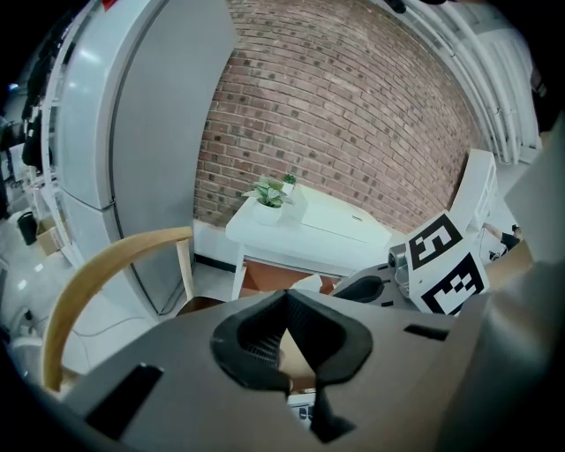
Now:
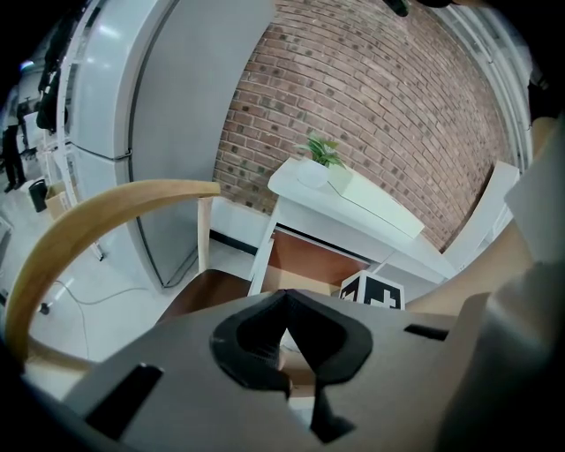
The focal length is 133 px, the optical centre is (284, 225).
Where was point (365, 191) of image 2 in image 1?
[322, 215]
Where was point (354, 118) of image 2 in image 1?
[320, 136]
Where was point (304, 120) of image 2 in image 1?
[272, 144]
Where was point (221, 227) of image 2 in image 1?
[207, 251]
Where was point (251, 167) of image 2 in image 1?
[228, 192]
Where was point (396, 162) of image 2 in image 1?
[367, 171]
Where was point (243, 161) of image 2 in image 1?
[220, 188]
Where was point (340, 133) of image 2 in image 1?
[308, 152]
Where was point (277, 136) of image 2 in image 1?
[249, 162]
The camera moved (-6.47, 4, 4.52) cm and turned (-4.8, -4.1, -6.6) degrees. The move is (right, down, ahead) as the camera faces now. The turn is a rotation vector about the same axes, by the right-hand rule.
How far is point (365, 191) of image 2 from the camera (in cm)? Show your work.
In image 1: (322, 215)
Lens distortion: too large to triangulate
Depth ~ 27.9 cm
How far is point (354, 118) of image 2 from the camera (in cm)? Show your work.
In image 1: (320, 136)
Lens distortion: too large to triangulate
Depth ~ 55.0 cm
